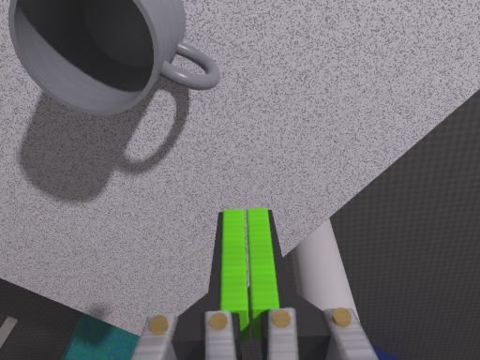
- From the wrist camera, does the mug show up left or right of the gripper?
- left
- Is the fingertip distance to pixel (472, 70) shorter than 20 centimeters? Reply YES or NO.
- NO
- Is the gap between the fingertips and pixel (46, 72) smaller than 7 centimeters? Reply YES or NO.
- NO
